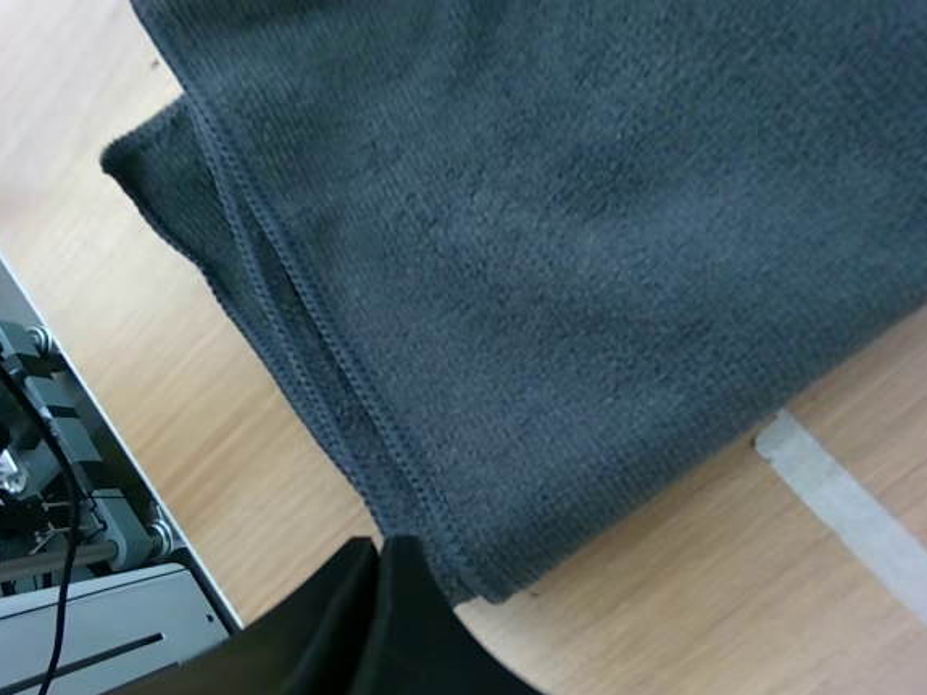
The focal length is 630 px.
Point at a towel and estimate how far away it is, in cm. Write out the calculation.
Position in the image: (577, 242)
Opposite edges: (218, 301), (926, 301)
Apparent size = 926 - 218 = 708 px
True size: about 17.3 cm
Depth = focal length * true size / apparent size = 630 * 17.3 / 708 = 15.4 cm
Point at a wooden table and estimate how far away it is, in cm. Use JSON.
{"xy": [690, 644], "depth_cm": 14.9}
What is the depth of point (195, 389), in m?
0.195
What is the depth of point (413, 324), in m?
0.155
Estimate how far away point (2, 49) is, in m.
0.234
